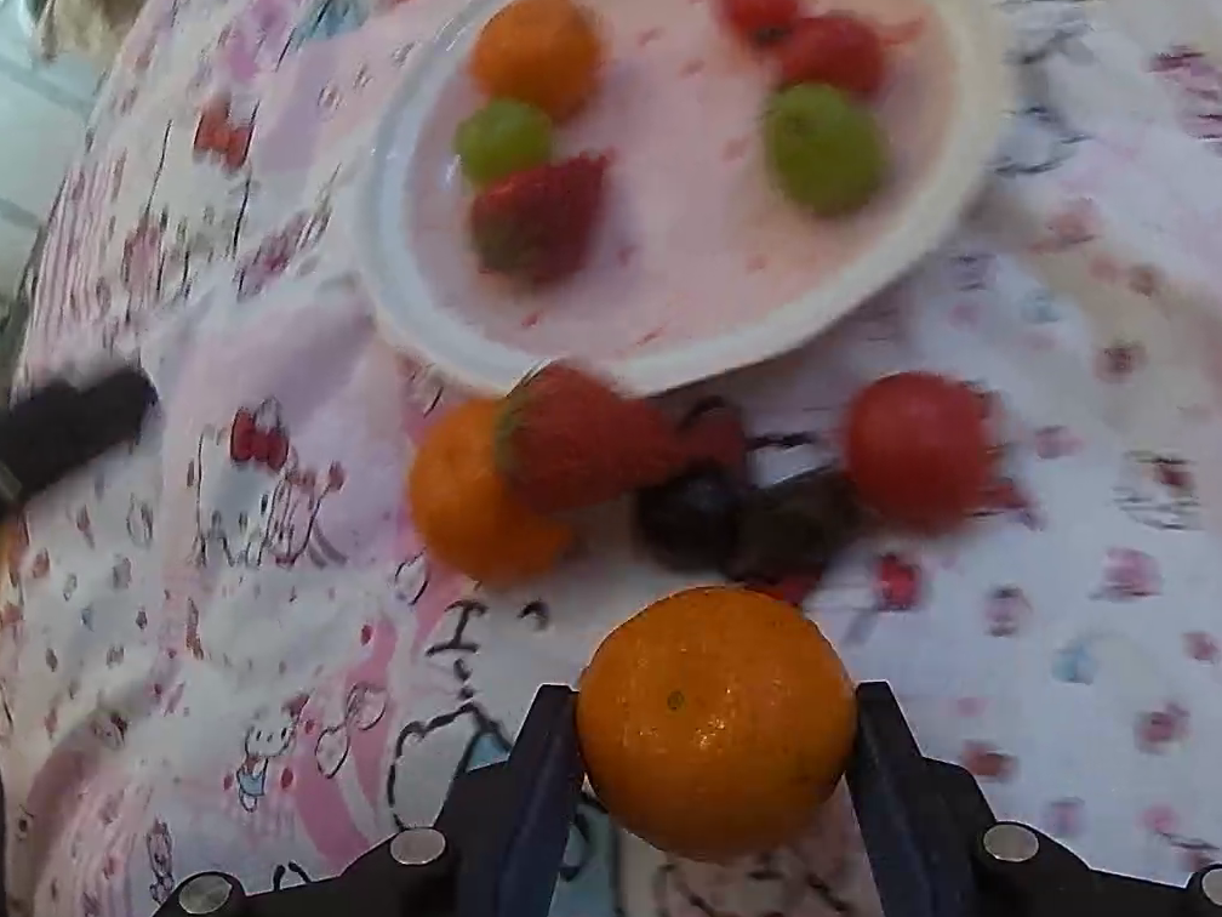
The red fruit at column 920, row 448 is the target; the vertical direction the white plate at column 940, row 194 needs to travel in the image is down.
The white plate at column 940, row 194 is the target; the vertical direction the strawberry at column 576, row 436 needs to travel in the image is up.
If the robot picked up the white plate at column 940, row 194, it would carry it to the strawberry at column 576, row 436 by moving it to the left in the frame.
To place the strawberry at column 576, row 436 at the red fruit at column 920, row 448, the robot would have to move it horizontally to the right in the image.
